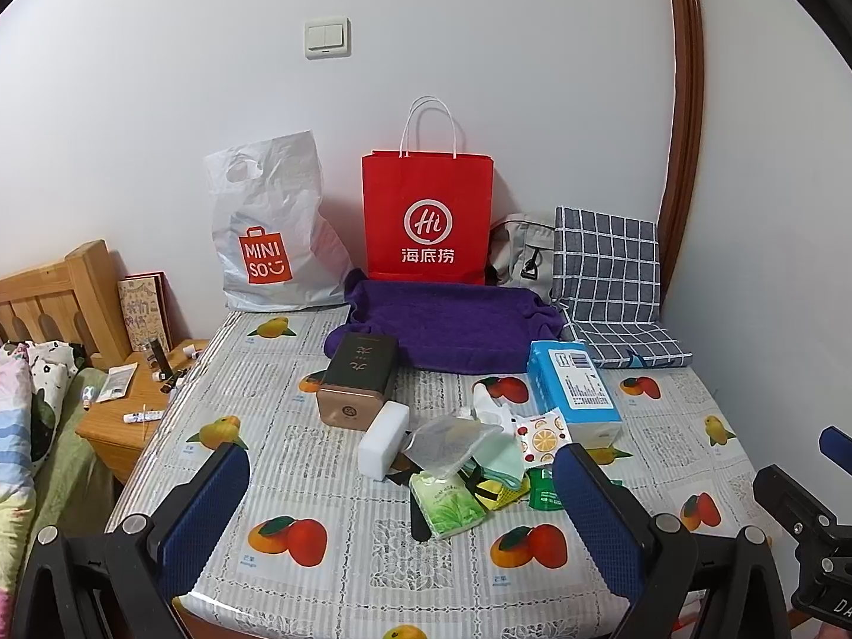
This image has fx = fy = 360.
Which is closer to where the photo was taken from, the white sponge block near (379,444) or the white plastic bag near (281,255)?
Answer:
white sponge block
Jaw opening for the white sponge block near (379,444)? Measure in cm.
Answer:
3.9
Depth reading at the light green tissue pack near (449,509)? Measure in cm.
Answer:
32.4
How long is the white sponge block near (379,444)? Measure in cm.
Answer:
9.0
